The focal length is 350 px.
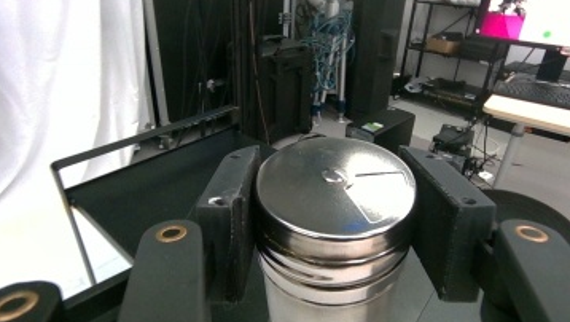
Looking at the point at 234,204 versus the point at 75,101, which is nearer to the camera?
the point at 234,204

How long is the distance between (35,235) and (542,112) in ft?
4.38

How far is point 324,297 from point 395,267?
0.057ft

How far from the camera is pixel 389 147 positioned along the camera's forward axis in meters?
1.68

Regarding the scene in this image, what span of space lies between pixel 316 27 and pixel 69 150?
1.60m

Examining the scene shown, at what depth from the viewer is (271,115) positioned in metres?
2.04

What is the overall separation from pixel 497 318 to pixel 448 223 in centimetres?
1.9

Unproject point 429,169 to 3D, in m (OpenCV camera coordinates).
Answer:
(0.036, 0.002, 0.084)

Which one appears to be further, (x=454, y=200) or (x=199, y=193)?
(x=199, y=193)

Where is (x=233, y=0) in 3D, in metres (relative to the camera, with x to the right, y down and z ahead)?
(-0.188, -0.586, 1.257)

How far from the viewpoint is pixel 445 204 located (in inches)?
2.86

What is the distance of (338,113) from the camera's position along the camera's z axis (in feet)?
8.45

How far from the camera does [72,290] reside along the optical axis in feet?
1.35

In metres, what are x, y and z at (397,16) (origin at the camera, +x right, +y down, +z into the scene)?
(0.736, -0.946, 2.215)

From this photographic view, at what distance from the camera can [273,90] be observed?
1.99m

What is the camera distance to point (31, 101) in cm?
148.5

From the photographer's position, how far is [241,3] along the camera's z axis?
1.24 metres

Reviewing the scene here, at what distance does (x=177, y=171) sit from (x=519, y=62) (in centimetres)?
285.3

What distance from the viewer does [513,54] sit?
8.148 feet

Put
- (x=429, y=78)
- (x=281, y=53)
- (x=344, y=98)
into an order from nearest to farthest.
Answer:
(x=281, y=53) → (x=344, y=98) → (x=429, y=78)

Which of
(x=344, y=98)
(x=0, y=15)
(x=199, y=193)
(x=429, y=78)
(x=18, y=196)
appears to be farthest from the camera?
(x=429, y=78)

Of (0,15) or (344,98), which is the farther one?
(344,98)

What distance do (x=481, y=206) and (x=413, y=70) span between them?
11.128 ft
